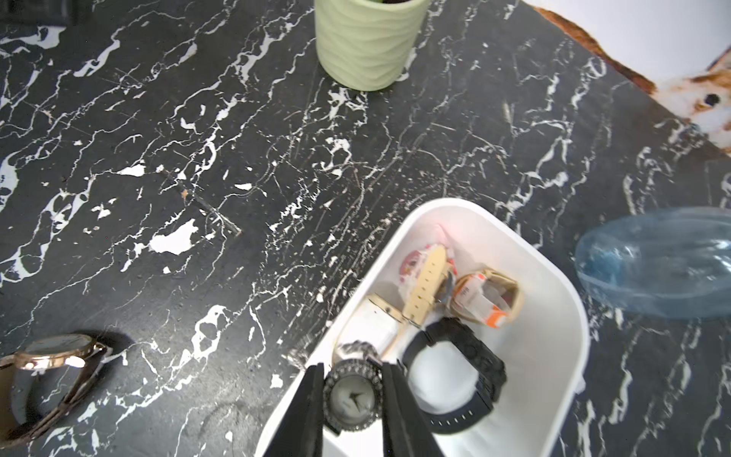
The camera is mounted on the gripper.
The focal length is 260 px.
<question>Which way is the watch seen at (x=450, y=330), left or right of the gripper jaws? Reply in plain English.</question>
<answer>For alignment with the watch seen at (x=450, y=330), the direction of travel is right.</answer>
<question>find the forward offset of the watch seen at (x=450, y=330) from the fingertips along the gripper's pointing direction
Reply in plain English.</question>
<answer>Measured along the approach axis, the fingertips are short of the watch seen at (x=450, y=330) by 9.6 cm.</answer>
